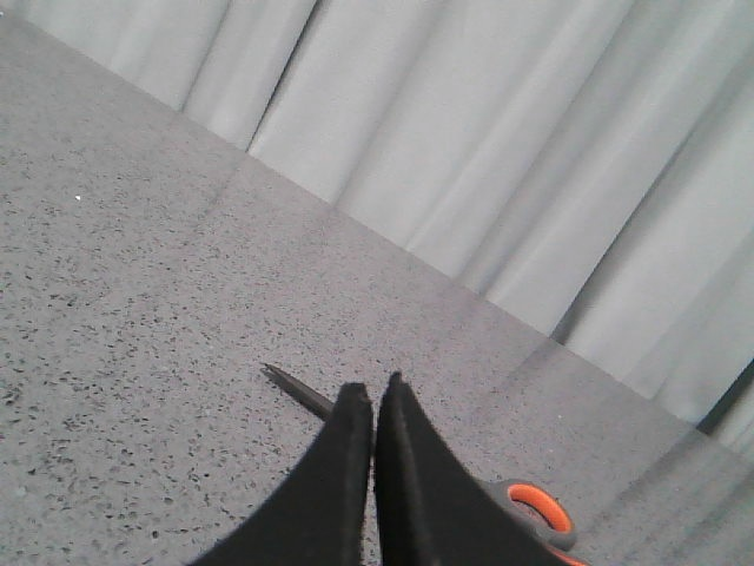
Say whether the scissors is left of the gripper. -> no
If the hand keeps moving straight where it points, how far until the fingertips are level with the scissors (m)? -> 0.161 m
As viewed from the wrist camera, by how much is the scissors above or below the gripper's line (m)? -> 0.173 m down
